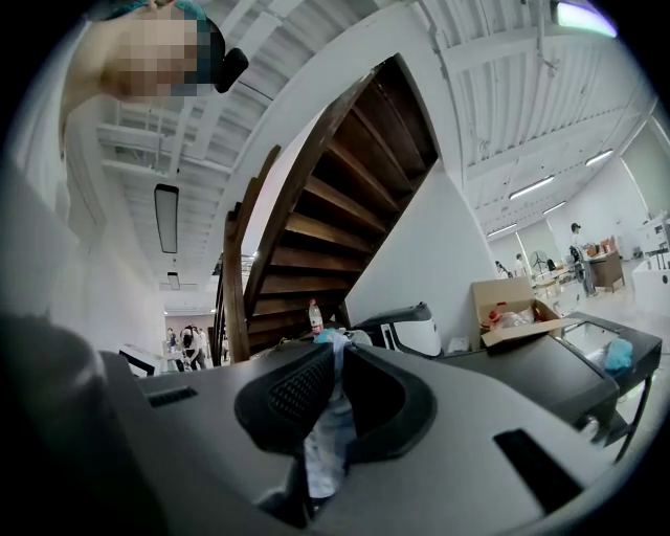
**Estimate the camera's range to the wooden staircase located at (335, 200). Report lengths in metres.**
1.050 metres

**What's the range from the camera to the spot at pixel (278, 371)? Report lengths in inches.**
2.5 inches

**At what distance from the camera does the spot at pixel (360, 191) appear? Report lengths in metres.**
1.186 metres

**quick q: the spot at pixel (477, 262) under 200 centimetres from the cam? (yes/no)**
yes

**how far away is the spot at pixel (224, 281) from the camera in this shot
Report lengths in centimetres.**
116.9 centimetres

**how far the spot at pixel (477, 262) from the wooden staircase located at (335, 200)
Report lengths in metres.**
1.418 metres

